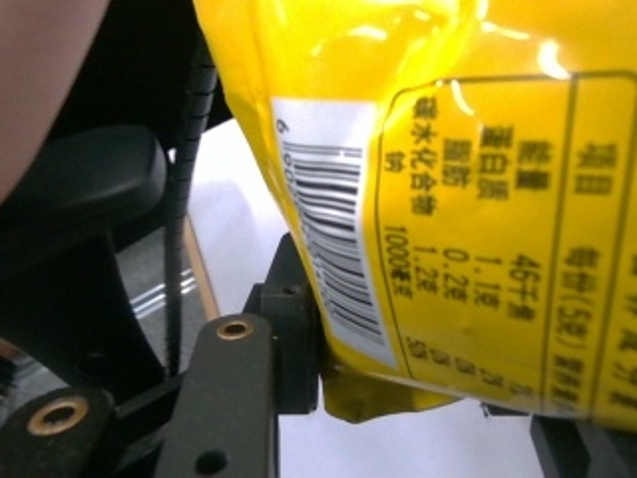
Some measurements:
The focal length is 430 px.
Question: How far into the scene is the point at (46, 407), counting from the camera? Answer in a sentence.
Answer: The depth is 64 millimeters.

Question: Depth order question: does the point at (56, 208) come after the point at (136, 383) going away from the camera? Return a boolean.
Answer: false

Question: Let me know the depth of the point at (383, 399). Answer in a sentence.
Answer: It's roughly 89 millimeters from the lens.

Question: I'd like the distance from the camera to the point at (223, 303). Tell me briefly.
Answer: About 244 millimeters from the camera.

